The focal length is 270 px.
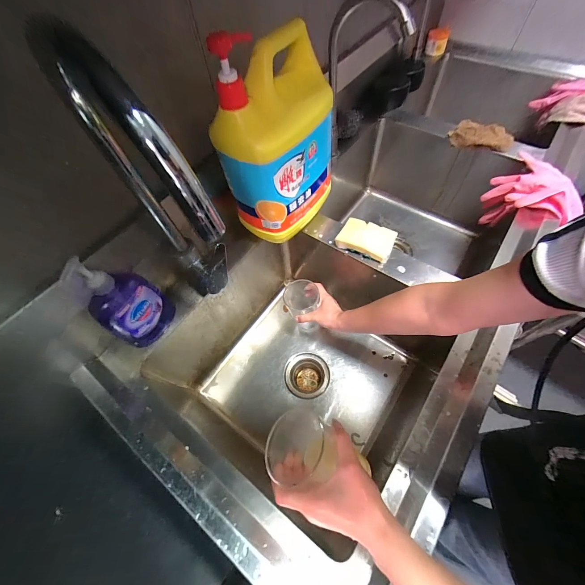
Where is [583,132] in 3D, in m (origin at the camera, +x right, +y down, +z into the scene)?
(0.752, -0.413, 0.695)

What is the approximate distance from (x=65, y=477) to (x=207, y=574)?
0.21m

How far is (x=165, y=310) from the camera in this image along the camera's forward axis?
1.626 feet

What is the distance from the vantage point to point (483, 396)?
39.7 centimetres

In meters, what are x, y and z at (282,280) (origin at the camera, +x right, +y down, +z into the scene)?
(-0.030, -0.037, 0.798)

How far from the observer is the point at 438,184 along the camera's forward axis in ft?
3.19

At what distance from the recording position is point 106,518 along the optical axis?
319mm

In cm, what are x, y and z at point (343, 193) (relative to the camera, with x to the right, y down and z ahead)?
(17.6, -34.4, 94.2)

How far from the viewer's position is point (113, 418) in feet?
1.38

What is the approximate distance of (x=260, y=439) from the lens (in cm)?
60.8

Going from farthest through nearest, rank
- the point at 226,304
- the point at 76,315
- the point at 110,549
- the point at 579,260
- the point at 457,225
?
the point at 457,225 → the point at 226,304 → the point at 76,315 → the point at 110,549 → the point at 579,260

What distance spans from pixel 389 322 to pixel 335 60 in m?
0.63

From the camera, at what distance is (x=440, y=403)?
0.40 meters

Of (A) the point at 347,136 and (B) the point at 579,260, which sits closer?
(B) the point at 579,260

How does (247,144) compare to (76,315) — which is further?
(76,315)

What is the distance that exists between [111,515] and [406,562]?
329 mm

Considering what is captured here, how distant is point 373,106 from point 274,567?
40.70 inches

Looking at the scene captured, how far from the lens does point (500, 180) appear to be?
0.64 metres

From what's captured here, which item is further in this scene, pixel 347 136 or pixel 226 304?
pixel 347 136

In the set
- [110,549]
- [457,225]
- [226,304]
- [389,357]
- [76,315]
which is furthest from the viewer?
[457,225]

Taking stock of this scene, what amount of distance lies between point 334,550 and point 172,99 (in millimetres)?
671

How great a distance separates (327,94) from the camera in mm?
441

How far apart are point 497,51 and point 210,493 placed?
1.47 meters
